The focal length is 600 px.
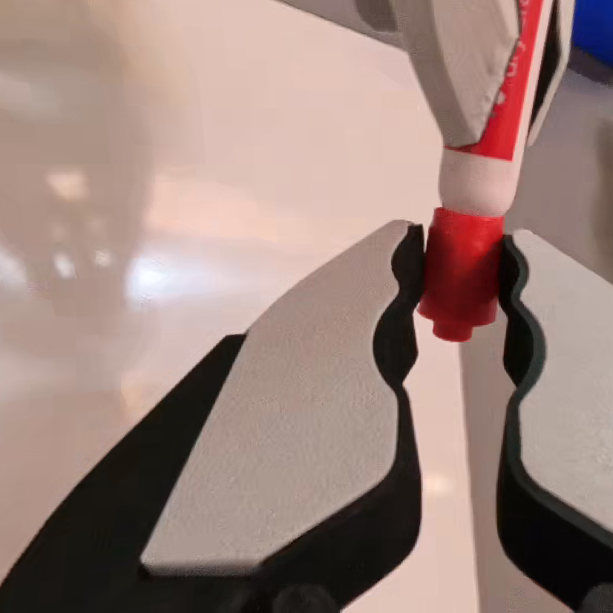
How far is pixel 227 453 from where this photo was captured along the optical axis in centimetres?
8.2

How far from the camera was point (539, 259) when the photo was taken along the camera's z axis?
106mm

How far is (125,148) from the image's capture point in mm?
245

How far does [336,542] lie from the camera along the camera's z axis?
0.070 meters

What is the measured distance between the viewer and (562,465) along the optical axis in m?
0.070

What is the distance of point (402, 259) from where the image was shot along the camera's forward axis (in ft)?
0.378

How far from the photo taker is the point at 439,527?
0.975 feet

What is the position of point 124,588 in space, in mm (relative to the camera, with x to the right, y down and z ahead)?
(-17, 28, 70)

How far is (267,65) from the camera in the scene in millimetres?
279

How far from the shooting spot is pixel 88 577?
0.071 metres
